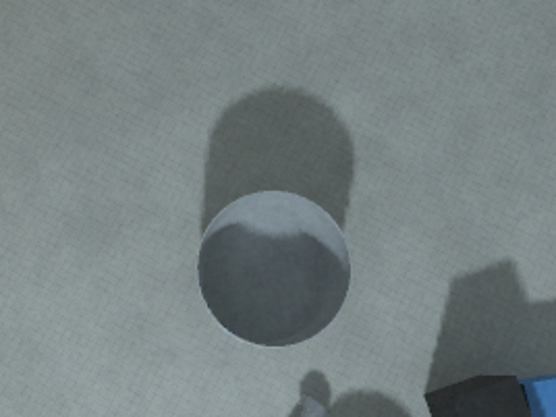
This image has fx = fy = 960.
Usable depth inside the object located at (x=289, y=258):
0.102m
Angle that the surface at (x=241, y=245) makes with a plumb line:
90 degrees
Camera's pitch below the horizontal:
79 degrees
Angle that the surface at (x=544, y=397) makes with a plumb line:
90 degrees
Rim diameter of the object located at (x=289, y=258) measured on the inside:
0.135m
